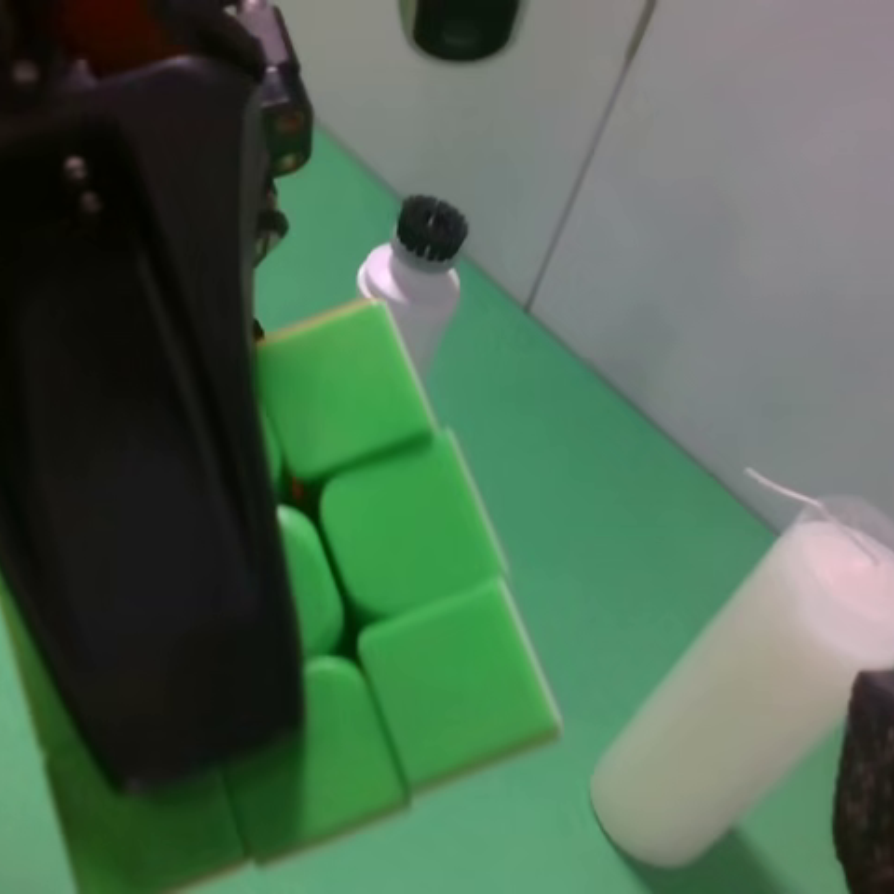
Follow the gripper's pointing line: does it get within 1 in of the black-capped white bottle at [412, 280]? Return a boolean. false
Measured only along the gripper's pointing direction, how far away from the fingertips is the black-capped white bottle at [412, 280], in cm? 31.7 cm
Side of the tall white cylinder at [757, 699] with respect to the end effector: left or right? right
